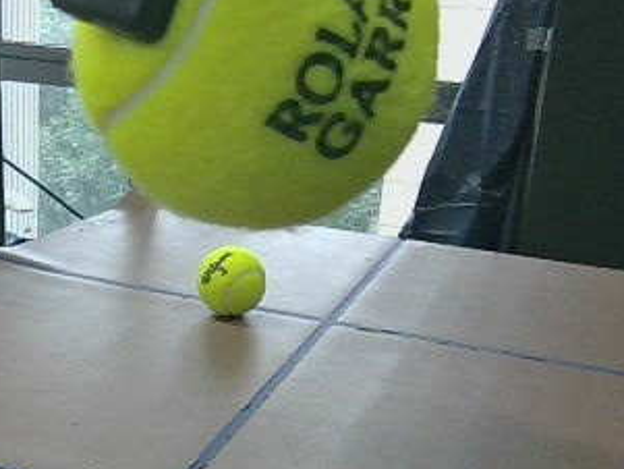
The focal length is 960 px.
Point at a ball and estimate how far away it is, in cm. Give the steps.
Pixel: (229, 281)
Edges: (197, 280), (266, 280)
Span in pixels = 266 - 197 = 69 px
Physical span ≈ 6.6 cm
Depth = focal length × physical span / span in pixels = 960 × 6.6 / 69 = 91.8 cm
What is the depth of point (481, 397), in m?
0.787
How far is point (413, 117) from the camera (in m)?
0.202
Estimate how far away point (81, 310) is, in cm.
92.9
